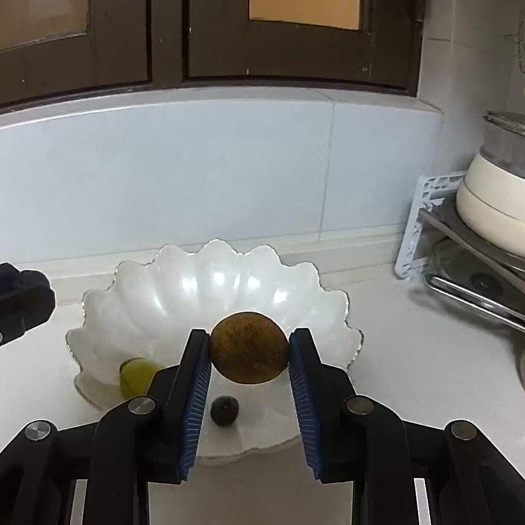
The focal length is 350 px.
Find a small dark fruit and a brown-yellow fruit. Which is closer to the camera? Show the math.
Small dark fruit: pixel (225, 410), depth ~ 28.8 cm
Brown-yellow fruit: pixel (249, 349), depth ~ 11.2 cm
Comparison: 11.2 < 28.8
Closer: brown-yellow fruit
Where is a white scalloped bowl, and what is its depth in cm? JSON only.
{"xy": [153, 303], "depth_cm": 41.0}
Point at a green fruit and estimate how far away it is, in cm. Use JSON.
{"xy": [137, 374], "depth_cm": 28.8}
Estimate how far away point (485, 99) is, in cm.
43.9
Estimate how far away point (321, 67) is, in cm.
43.7
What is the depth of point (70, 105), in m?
0.360
